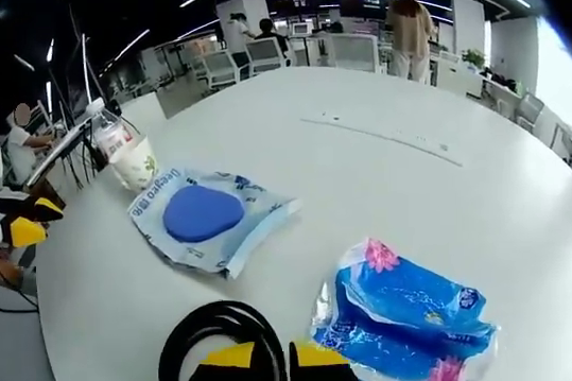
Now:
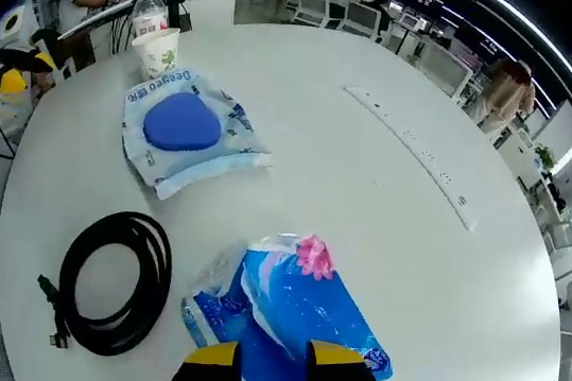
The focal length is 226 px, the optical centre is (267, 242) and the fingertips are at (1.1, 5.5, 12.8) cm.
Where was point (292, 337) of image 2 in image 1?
[405, 316]
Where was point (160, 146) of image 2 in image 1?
[196, 240]
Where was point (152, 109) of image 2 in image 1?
[165, 213]
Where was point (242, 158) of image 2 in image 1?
[278, 214]
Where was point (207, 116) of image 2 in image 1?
[220, 196]
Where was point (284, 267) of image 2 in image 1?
[364, 275]
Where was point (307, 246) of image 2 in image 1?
[369, 250]
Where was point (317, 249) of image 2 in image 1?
[378, 248]
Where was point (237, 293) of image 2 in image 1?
[344, 313]
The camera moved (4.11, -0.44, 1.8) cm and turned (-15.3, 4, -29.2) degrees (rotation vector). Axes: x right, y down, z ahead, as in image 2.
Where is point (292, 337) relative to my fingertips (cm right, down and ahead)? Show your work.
In image 1: (405, 316)
Lens distortion: too large to triangulate
Estimated depth ~ 12.2 cm
Right of the camera ~ 1.4 cm
Down from the camera ~ 5.5 cm
Offset = (right, down, depth) - fingertips = (1.4, 5.5, 12.2) - (1.1, 5.5, 12.8) = (0.3, 0.0, -0.6) cm
Between the fingers? yes
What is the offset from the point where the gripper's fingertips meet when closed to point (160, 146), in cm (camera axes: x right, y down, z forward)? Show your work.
In image 1: (196, 240)
Lens distortion: too large to triangulate
Estimated depth ~ 18.2 cm
Right of the camera ~ -10.1 cm
Down from the camera ~ -9.1 cm
Offset = (right, down, depth) - fingertips = (-10.1, -9.1, 18.2) - (1.1, 5.5, 12.8) = (-11.2, -14.6, 5.4) cm
Between the fingers? no
